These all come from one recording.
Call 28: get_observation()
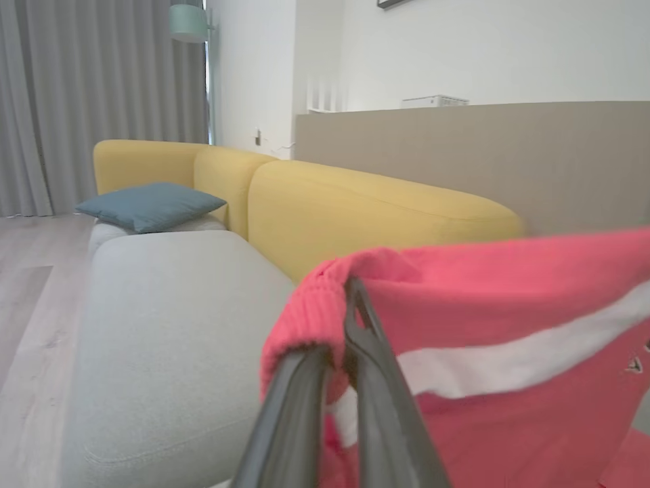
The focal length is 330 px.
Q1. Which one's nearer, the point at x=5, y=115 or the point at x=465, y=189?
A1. the point at x=465, y=189

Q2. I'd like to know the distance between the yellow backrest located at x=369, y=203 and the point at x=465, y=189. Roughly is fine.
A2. 1 foot

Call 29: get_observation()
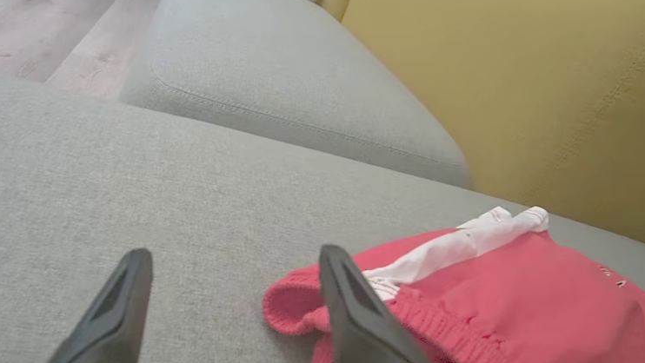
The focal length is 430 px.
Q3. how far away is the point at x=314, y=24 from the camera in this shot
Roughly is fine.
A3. 4 feet

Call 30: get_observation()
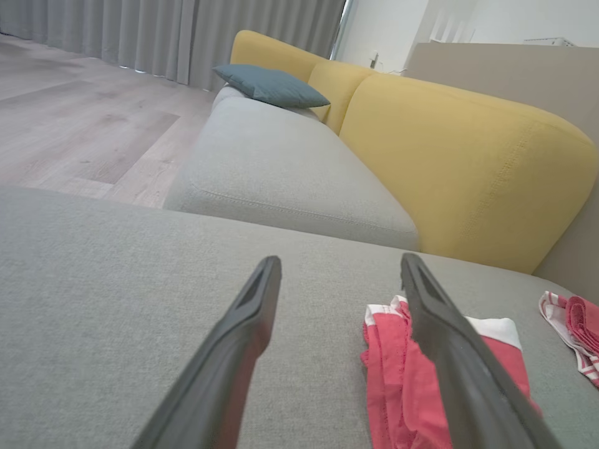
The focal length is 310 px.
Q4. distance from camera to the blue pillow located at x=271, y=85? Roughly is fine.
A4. 5 feet

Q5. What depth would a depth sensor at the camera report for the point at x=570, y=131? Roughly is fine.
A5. 2 feet

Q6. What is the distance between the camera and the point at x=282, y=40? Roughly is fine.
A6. 11 feet

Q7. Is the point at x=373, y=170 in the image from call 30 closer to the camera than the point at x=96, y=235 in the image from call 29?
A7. no

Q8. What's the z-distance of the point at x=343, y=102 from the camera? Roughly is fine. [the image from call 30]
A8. 5 feet

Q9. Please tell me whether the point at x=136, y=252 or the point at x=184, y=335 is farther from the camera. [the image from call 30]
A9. the point at x=136, y=252

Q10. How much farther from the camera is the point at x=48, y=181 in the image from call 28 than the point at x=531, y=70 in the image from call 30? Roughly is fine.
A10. 6 feet

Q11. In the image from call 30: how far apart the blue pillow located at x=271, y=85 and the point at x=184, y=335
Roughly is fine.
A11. 5 feet

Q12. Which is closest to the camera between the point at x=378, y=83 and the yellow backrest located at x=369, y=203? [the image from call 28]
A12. the yellow backrest located at x=369, y=203

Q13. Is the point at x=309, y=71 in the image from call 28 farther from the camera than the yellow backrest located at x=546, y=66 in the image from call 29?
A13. yes

